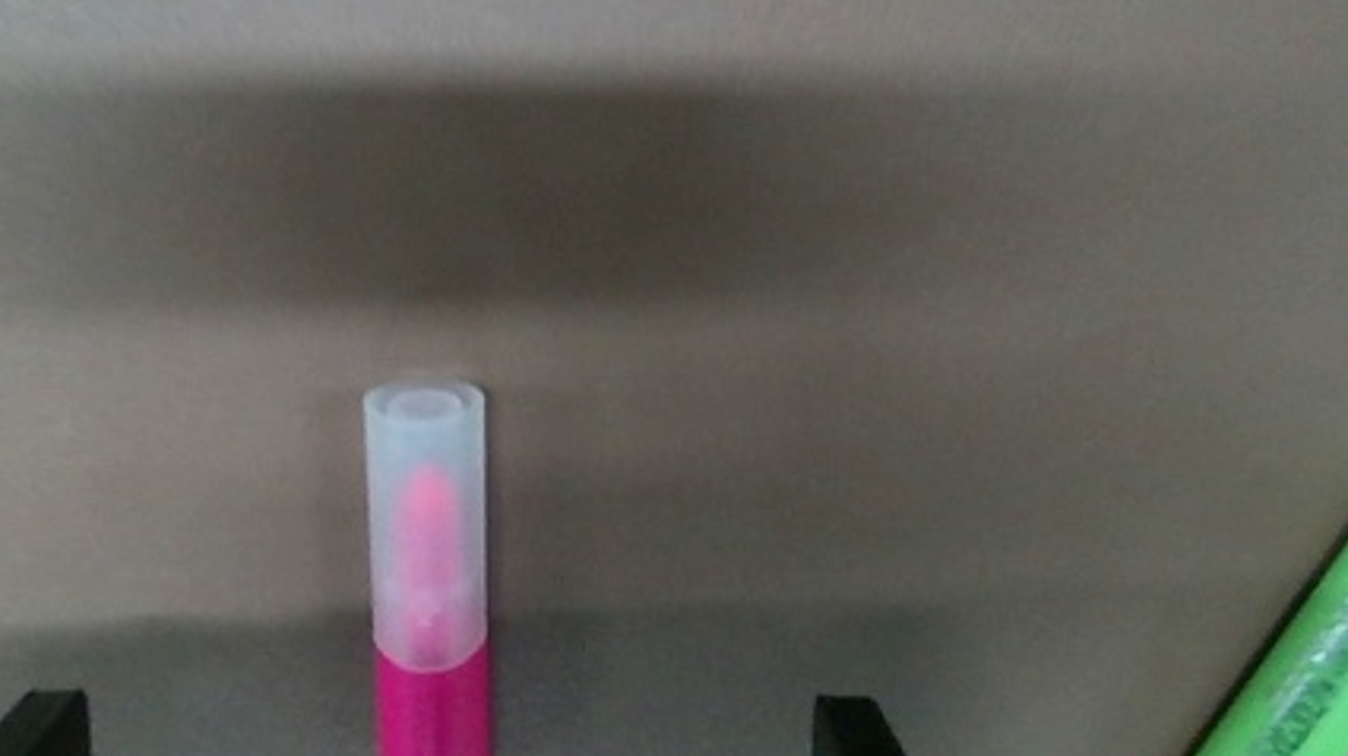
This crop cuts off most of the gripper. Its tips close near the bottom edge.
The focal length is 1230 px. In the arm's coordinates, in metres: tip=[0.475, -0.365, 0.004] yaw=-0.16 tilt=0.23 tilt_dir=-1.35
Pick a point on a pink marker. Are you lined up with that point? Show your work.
Pink marker: at (431, 738)
Where the gripper would land: (454, 714)
Offset right in the image ≈ -0.002 m
Offset up in the image ≈ -0.003 m
Image right, in the arm's axes = (cos(yaw), sin(yaw)) = (cos(-0.16), sin(-0.16)) = (0.987, -0.159)
Image up, in the arm's axes = (-sin(yaw), cos(yaw)) = (0.159, 0.987)
Move = offset right × image right + offset up × image up = -0.002 × (0.987, -0.159) + (-0.003) × (0.159, 0.987) = (-0.002, -0.003) m
Goal = tip + move = (0.475, -0.365) + (-0.002, -0.003) = (0.473, -0.368) m
Length of the move = √((-0.002)² + (-0.003)²) = 0.004 m
Lined up (within 0.02 m)? 0.004 < 0.02, so yes
